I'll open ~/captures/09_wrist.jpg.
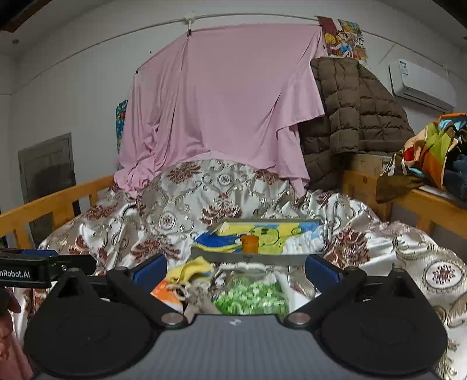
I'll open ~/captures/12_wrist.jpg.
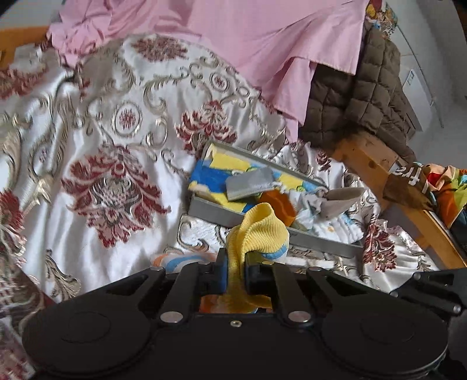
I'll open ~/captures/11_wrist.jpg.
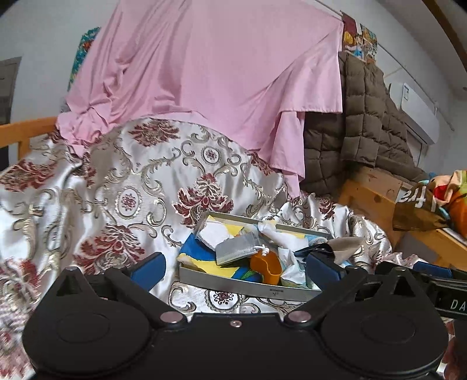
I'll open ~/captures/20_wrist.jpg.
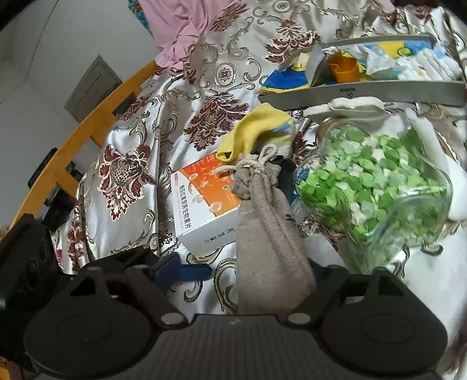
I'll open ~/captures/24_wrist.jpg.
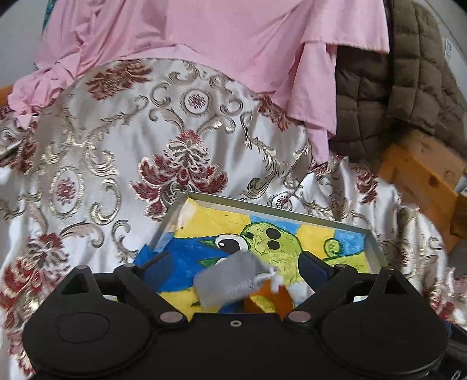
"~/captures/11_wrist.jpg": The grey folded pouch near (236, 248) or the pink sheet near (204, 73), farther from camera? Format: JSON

{"result": "pink sheet"}

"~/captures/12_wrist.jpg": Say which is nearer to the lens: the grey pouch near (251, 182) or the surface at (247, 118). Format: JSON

{"result": "grey pouch near (251, 182)"}

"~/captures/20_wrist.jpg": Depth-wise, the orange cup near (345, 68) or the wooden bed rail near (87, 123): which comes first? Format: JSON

{"result": "orange cup"}

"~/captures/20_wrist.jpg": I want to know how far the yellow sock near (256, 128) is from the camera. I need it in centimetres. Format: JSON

{"result_cm": 23.3}

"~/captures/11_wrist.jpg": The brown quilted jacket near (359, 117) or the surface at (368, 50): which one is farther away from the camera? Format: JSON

{"result": "surface at (368, 50)"}

